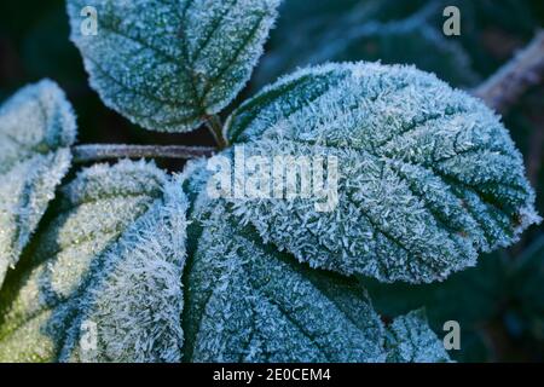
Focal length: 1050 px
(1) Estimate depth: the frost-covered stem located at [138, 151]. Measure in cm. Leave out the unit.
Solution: 19.1
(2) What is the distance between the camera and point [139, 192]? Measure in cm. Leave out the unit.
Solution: 18.3
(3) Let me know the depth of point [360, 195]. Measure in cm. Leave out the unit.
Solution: 16.3
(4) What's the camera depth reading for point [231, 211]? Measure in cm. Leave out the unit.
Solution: 17.0
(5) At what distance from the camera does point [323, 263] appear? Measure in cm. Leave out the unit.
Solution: 16.3
